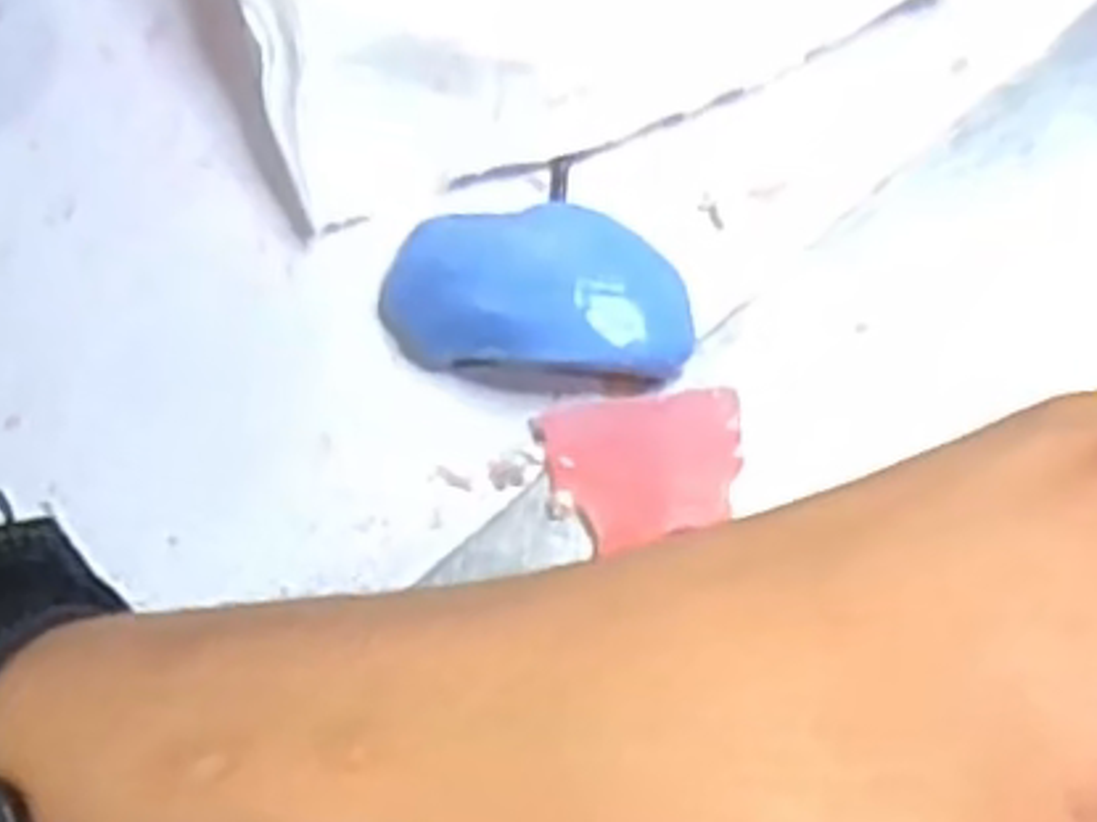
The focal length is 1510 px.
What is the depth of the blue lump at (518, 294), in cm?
22.5
